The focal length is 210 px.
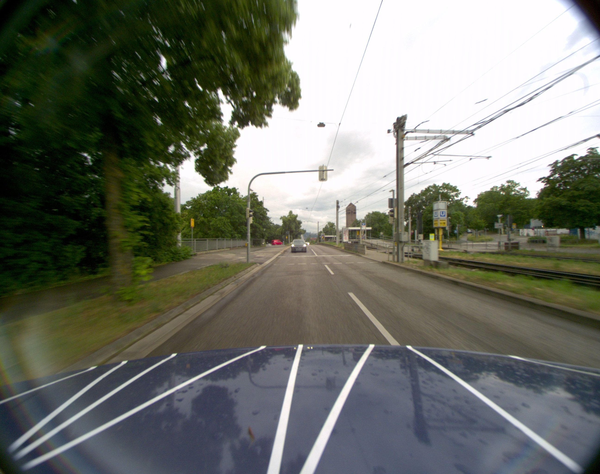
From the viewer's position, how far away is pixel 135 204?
4.68 m

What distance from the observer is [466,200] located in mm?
53055

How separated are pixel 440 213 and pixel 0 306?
25046 millimetres

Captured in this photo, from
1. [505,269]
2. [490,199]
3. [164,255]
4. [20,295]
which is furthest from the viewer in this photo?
[490,199]

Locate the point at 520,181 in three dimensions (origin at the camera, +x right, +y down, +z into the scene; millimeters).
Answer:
(76599, -20268, 73648)

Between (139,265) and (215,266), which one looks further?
(215,266)

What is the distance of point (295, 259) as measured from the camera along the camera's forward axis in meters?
15.9

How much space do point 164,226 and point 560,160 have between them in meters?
47.9

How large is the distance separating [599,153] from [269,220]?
47.4 meters

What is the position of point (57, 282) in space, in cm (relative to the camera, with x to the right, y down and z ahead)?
(-835, 146, 721)

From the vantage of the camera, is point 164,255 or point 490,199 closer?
point 164,255

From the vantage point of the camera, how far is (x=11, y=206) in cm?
540

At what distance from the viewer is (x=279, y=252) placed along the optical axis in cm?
2182

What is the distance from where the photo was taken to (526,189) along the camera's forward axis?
7248 centimetres

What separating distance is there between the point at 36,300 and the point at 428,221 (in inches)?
2454

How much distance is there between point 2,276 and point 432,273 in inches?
539

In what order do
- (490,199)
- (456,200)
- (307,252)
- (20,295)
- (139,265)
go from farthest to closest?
1. (490,199)
2. (456,200)
3. (307,252)
4. (20,295)
5. (139,265)

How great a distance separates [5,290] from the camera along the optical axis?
5850 mm

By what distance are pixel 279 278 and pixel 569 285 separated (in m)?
9.43

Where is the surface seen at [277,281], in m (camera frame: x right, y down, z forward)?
(-0.92, 1.65, 8.21)

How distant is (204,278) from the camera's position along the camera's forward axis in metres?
8.45

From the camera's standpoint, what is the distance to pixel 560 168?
29.0 m

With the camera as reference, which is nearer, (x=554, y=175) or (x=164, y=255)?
(x=164, y=255)
